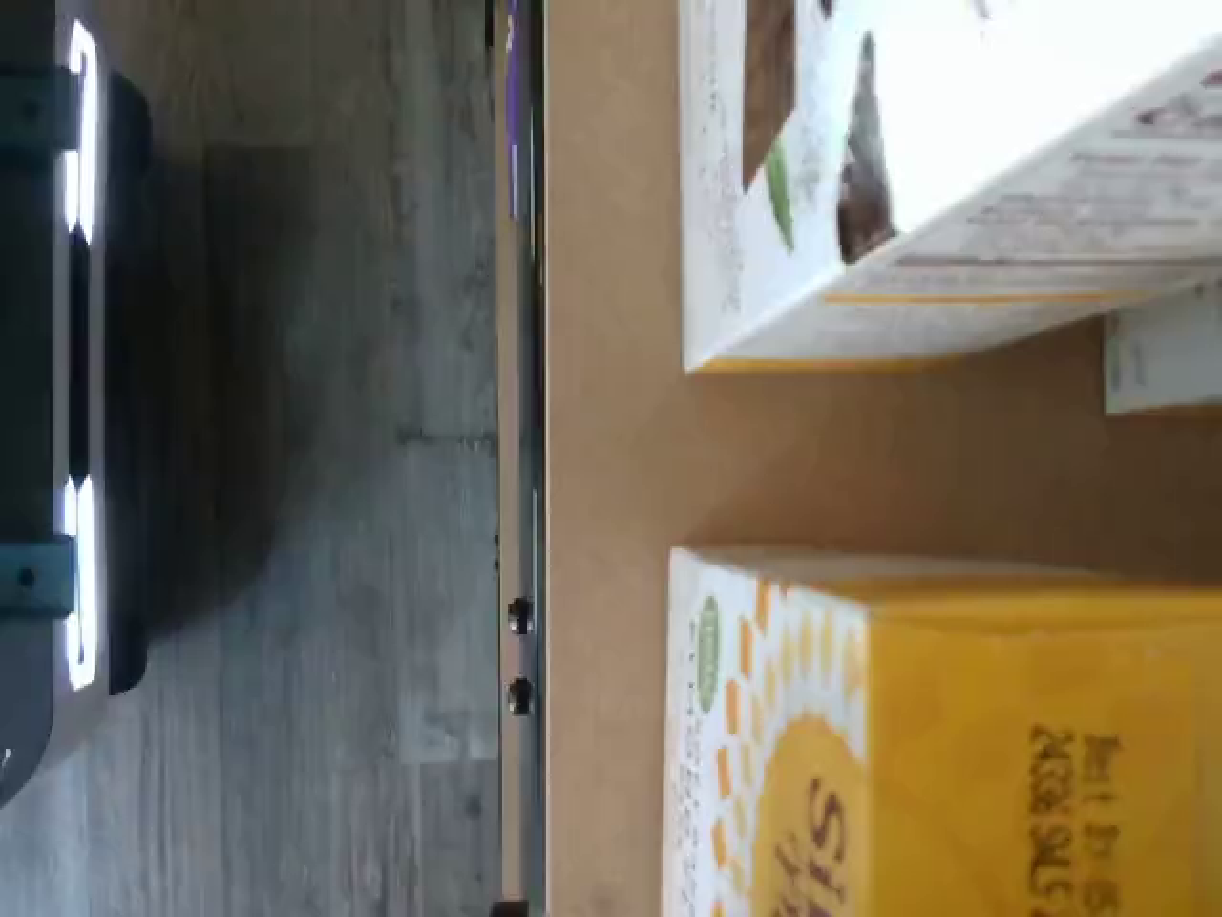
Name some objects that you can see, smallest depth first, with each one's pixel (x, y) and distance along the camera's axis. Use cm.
yellow tea box: [846, 736]; 11.7 cm
yellow tea box: [875, 182]; 12.1 cm
white cardboard box: [1159, 356]; 23.5 cm
black robot base: [75, 132]; 59.2 cm

